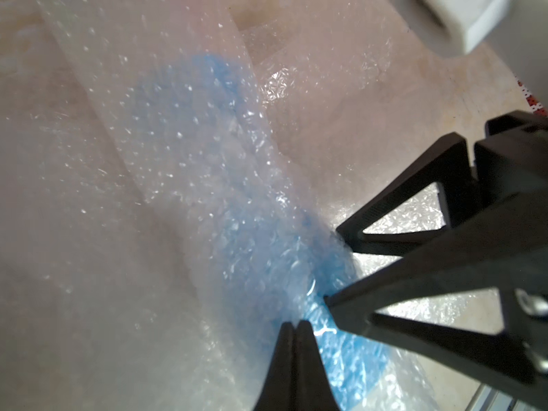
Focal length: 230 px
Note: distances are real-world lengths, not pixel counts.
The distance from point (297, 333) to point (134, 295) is 134 mm.
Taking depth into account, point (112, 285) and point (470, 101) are 476 mm apart.
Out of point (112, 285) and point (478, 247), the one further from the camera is point (112, 285).
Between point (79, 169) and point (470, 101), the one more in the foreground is point (79, 169).
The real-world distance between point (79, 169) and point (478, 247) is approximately 226 mm.
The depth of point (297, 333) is 86 mm.
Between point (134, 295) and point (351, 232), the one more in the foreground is point (351, 232).
